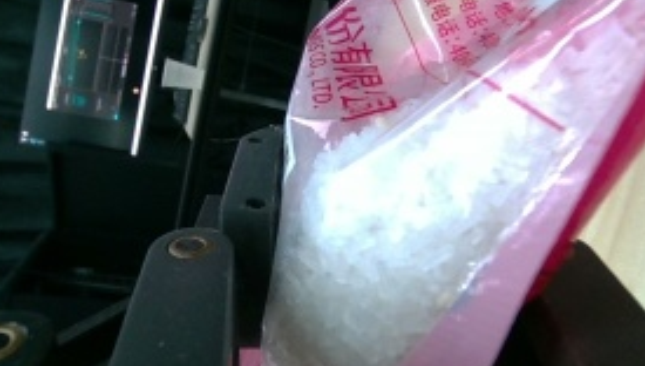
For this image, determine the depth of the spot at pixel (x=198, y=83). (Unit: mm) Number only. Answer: 1340
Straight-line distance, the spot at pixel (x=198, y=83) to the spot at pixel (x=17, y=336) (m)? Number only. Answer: 1.343
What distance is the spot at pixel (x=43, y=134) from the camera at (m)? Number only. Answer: 1.737
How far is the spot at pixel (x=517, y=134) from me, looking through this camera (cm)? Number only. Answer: 6.1
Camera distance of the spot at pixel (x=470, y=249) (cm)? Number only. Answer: 6.3
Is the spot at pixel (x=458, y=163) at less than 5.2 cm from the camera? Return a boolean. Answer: False
